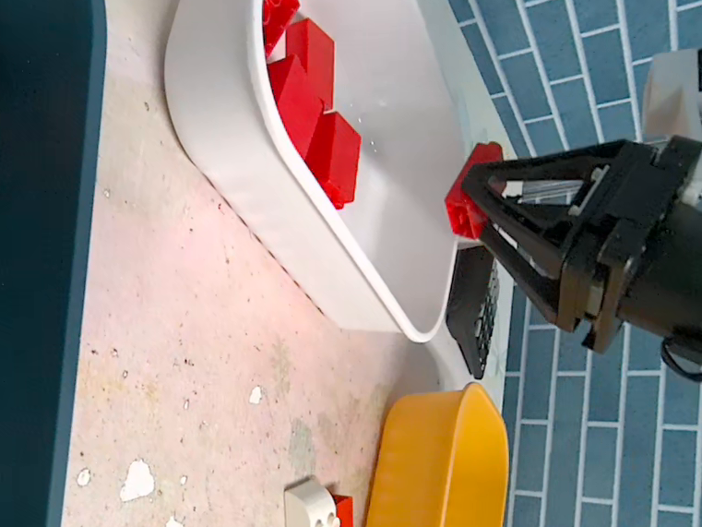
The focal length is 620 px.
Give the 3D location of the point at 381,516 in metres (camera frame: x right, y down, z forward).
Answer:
(0.023, 0.180, 0.452)

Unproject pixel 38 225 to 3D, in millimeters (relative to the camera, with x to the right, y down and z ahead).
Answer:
(-95, -10, 182)

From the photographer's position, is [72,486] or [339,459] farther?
[339,459]

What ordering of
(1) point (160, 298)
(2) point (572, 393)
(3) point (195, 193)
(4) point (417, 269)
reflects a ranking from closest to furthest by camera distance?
(1) point (160, 298)
(3) point (195, 193)
(4) point (417, 269)
(2) point (572, 393)

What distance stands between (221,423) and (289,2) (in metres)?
0.214

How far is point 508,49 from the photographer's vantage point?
2.601 ft

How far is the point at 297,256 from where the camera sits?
0.365 metres

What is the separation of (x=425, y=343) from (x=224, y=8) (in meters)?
0.383

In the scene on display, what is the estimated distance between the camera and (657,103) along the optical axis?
36.2 cm

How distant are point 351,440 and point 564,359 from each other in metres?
0.531

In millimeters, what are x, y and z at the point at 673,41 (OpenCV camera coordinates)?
(323, -198, 771)

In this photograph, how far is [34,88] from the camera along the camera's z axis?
0.195 metres

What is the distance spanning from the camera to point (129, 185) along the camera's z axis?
28.3 cm

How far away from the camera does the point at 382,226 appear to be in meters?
0.477

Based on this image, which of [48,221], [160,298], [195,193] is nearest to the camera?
[48,221]

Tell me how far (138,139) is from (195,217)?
0.046 meters

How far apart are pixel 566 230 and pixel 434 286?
14.1 centimetres

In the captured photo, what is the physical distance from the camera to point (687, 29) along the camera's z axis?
0.757 m

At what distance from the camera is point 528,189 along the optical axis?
36.0 cm

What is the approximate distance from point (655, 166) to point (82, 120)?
24.4 cm

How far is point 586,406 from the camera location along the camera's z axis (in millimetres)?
865

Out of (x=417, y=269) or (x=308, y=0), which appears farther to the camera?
(x=417, y=269)

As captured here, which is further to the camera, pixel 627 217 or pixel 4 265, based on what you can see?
pixel 627 217
